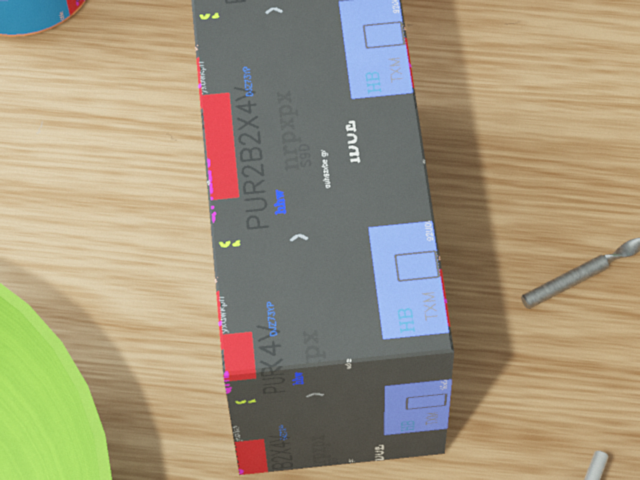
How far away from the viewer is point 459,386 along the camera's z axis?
58.2 centimetres

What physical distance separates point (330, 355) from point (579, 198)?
140 millimetres

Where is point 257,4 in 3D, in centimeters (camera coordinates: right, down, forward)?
(-1.9, -7.0, 56.3)

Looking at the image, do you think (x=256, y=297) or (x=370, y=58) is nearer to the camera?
(x=256, y=297)

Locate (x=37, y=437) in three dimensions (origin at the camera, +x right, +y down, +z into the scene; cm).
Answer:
(-8.1, 5.7, 54.7)

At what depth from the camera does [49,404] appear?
0.540m

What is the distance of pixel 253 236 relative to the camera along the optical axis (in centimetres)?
52.5

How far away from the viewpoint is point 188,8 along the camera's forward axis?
2.140 ft

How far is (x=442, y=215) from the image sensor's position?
61.1 centimetres

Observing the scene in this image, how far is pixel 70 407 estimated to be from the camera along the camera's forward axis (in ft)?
1.738

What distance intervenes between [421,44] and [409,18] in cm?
1.1

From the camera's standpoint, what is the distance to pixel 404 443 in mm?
560

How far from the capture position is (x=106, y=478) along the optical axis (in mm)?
507

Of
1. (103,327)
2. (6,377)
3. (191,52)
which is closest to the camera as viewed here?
(6,377)

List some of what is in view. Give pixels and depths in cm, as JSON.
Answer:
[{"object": "box", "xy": [321, 234], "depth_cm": 52.5}]

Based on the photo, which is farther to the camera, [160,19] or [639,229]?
[160,19]

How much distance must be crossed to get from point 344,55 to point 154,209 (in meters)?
0.097

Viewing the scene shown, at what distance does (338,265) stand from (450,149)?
11.5 cm
